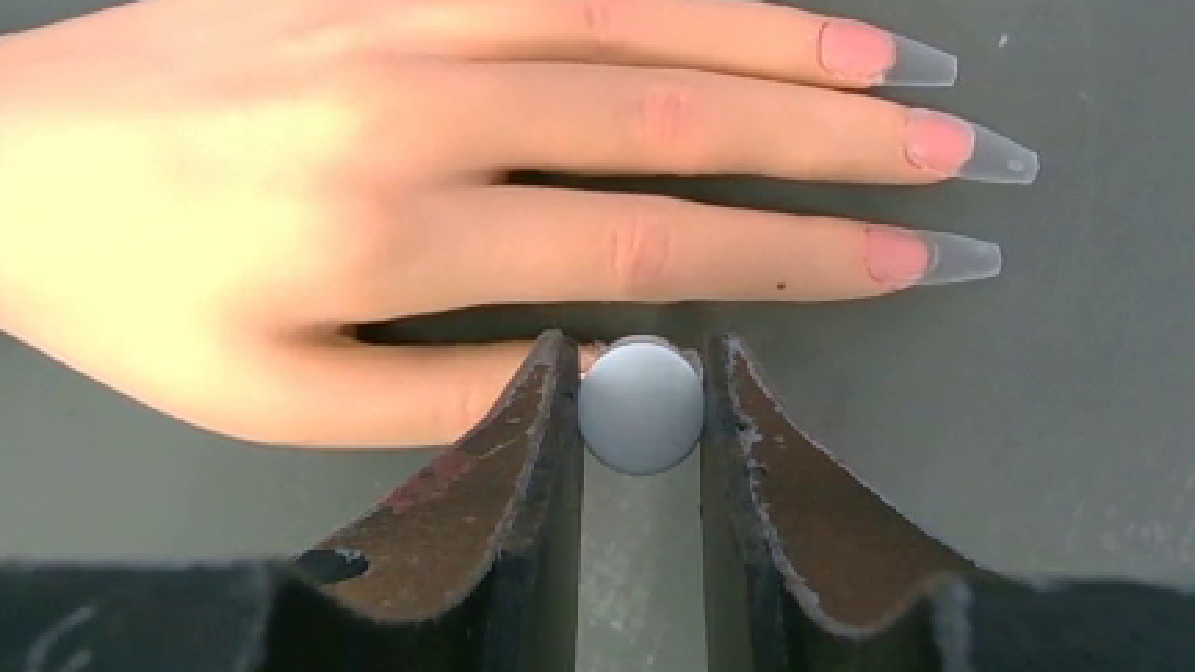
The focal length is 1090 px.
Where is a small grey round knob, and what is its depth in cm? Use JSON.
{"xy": [643, 388], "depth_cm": 12.7}
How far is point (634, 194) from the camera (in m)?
0.174
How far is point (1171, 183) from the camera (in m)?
0.174
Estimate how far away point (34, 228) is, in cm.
17.2
